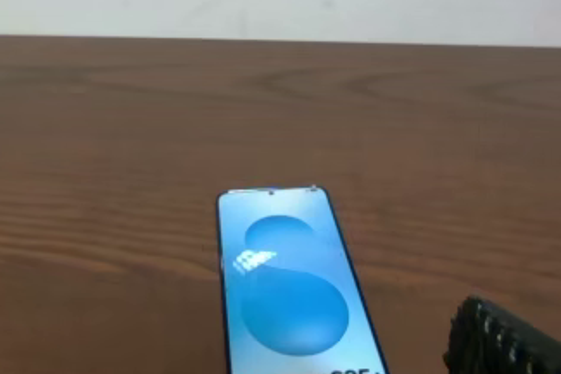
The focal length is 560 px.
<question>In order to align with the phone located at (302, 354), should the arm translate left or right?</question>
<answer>right</answer>
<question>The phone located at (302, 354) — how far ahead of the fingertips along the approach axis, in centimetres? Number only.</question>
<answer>12.4</answer>
